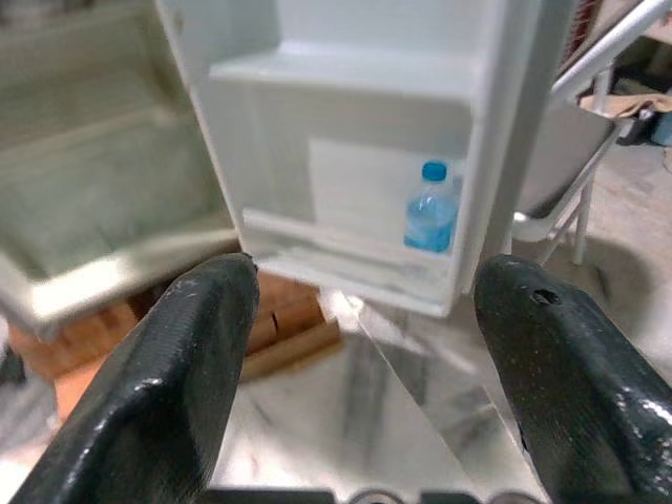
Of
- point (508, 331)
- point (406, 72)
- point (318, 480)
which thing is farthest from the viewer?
point (318, 480)

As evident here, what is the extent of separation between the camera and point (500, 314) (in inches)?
3.43

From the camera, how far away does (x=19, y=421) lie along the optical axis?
34.02 inches

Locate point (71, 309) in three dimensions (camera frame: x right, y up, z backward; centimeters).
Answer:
(-48.8, -10.7, -78.3)

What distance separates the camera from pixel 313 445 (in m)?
0.803

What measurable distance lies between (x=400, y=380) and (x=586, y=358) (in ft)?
2.812

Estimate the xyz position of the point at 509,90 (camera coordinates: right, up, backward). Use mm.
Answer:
(151, 141, -378)

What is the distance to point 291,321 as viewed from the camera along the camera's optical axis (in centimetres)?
89.1

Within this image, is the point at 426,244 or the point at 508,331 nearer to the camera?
the point at 508,331

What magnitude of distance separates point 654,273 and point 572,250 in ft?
0.613

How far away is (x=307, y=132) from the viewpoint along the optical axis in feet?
1.930

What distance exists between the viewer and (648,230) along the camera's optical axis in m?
1.128

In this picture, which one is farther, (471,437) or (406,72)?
(471,437)

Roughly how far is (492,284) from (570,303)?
0.020 metres

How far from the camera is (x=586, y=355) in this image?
61 mm

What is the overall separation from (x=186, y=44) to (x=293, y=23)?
122 mm

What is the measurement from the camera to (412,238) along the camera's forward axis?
1.854ft

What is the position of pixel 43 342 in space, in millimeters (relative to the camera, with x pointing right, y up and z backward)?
(-560, -175, -812)

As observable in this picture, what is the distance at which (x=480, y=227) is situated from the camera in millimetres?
486

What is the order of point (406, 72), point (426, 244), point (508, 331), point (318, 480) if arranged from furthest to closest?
point (318, 480) > point (426, 244) > point (406, 72) > point (508, 331)

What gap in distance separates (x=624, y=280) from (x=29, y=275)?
4.148ft

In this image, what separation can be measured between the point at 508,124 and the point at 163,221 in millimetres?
694
